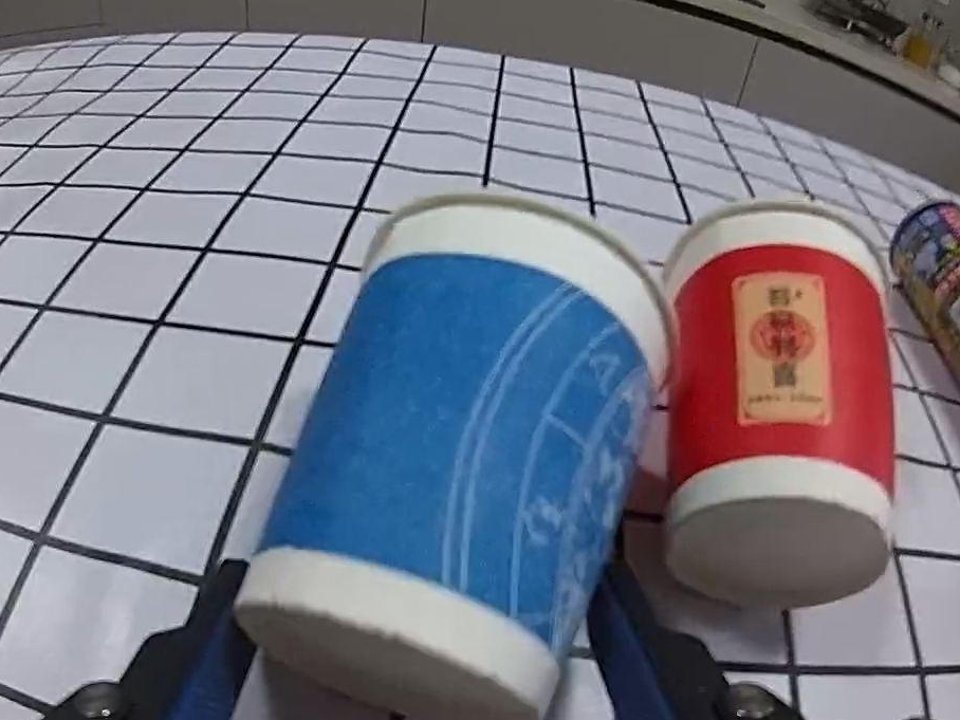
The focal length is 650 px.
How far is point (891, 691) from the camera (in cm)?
12.1
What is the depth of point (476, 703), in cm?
9.0
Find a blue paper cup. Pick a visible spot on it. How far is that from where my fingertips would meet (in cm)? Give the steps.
Where the fingertips would meet: at (417, 578), depth ~ 13.1 cm
Blue paper cup: at (427, 562), depth ~ 8.5 cm
Ahead = object depth - fingertip depth = 8.5 - 13.1 = -4.6 cm
Right of the fingertips ~ 0.1 cm
Down from the fingertips ~ -1.4 cm
Distance = sqrt(ahead**2 + right**2 + down**2) = sqrt((-4.6)**2 + 0.1**2 + (-1.4)**2) = 4.8 cm
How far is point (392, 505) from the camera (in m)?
0.089
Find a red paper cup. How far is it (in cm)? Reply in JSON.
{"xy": [780, 505], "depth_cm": 10.5}
